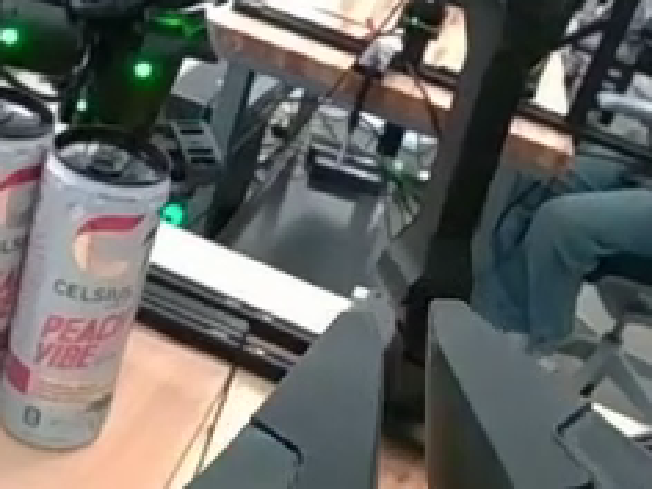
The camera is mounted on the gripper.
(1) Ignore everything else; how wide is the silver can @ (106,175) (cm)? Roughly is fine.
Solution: ~5 centimeters
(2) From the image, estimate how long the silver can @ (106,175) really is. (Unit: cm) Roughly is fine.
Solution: ~16 centimeters
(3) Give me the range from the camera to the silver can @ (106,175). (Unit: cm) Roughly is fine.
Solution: ~39 centimeters
